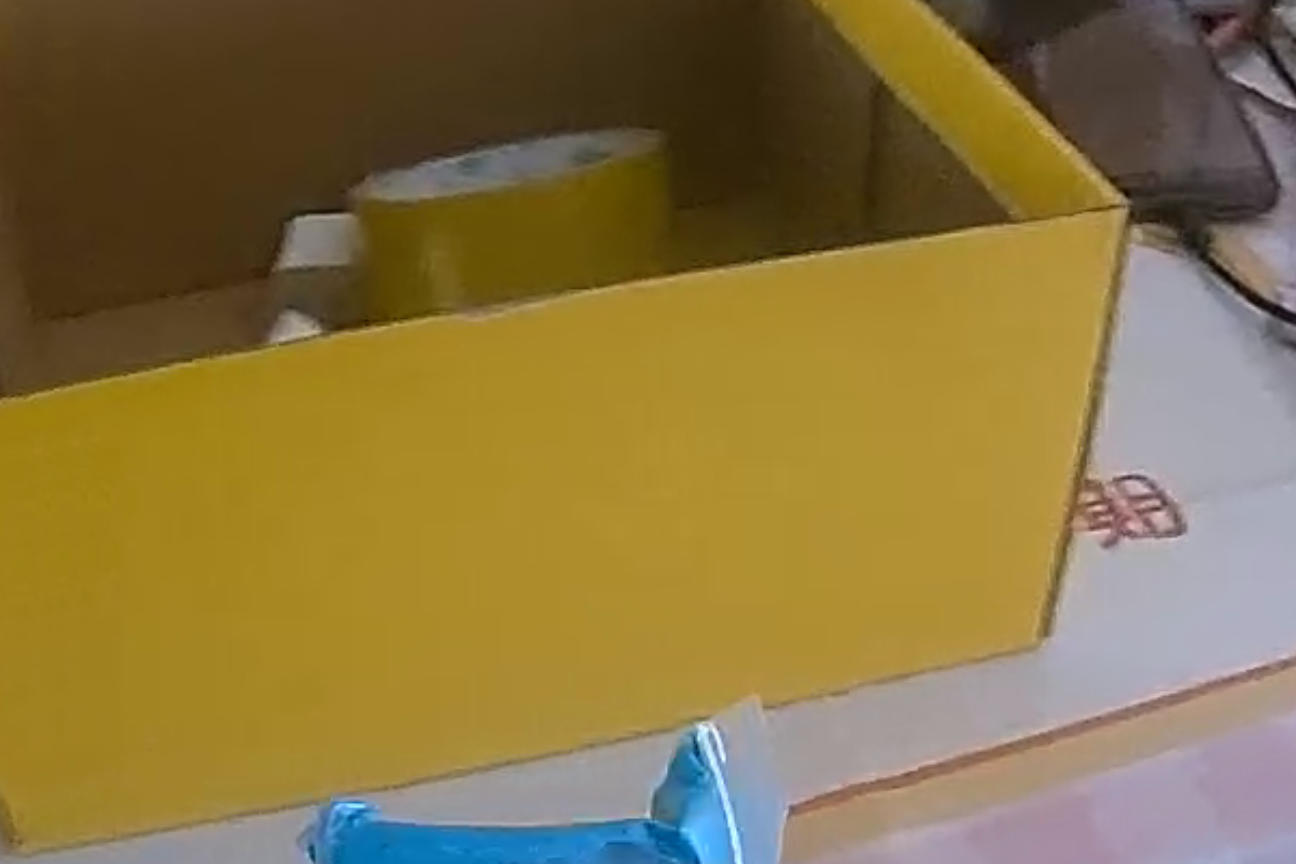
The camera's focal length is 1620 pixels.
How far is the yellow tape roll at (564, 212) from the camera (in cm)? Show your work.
Physical span ≈ 8.1 cm
Edges: (366, 248), (671, 195)
Apparent span = √((671 − 366)² + (248 − 195)²) = 310 px
Distance = focal length × physical span ÷ apparent span = 1620 × 8.1 ÷ 310 = 42.3 cm
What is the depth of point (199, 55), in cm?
43.7
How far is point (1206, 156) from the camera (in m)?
0.502
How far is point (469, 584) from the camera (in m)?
0.307
